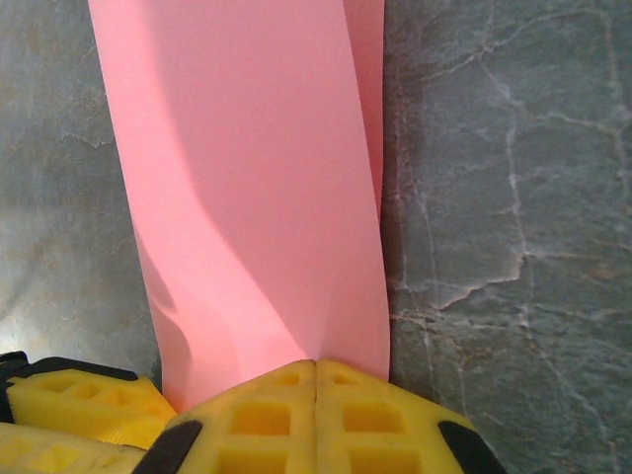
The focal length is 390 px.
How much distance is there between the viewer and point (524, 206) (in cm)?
6.3

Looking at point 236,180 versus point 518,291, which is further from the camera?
point 236,180

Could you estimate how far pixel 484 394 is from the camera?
7.0 cm

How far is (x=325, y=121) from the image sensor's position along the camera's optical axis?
8.5 cm

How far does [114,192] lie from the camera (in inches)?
6.67

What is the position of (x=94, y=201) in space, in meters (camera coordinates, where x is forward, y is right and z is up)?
(0.186, -0.110, 0.015)

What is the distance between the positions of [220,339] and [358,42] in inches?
3.63

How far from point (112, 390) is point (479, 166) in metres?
0.141

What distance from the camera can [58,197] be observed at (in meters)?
0.221

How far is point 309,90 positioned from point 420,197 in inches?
1.39

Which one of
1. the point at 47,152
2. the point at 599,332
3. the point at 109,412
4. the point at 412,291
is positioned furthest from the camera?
the point at 47,152

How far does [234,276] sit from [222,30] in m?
0.068

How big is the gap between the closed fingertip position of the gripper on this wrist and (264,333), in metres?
0.022

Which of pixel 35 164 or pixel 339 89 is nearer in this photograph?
pixel 339 89

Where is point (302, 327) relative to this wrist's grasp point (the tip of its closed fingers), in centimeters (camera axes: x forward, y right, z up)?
(0.3, -0.5, 1.2)

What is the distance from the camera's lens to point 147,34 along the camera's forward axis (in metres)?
0.131

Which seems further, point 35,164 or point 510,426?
point 35,164

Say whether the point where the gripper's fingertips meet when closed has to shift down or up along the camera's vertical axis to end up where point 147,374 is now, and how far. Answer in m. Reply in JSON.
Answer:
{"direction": "down", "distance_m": 0.024}

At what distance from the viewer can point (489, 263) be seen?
0.068 m

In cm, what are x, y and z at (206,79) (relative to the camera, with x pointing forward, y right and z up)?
(11.0, -3.2, 4.4)

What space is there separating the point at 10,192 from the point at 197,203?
270 millimetres

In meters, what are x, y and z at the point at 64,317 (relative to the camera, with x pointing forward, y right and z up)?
(0.229, -0.153, -0.050)

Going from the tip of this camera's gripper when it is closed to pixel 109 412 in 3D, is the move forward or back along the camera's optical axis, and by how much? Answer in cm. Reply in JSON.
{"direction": "forward", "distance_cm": 3.2}

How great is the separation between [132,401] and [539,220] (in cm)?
14.0

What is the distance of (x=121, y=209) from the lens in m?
0.165

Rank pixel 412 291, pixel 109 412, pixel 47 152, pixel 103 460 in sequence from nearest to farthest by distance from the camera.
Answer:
pixel 412 291
pixel 103 460
pixel 109 412
pixel 47 152

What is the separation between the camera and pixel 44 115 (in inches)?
9.01
